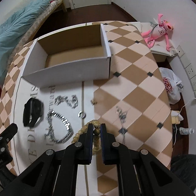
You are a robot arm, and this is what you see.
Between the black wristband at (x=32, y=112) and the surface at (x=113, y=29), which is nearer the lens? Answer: The black wristband at (x=32, y=112).
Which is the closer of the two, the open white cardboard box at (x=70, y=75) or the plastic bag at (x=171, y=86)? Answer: The open white cardboard box.
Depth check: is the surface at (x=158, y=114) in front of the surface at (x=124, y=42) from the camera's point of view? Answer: Yep.
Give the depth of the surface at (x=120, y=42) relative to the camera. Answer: 23.2 cm.
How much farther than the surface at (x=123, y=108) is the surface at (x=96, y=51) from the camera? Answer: 4.7 cm.
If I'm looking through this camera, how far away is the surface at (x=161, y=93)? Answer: 17.8 cm.
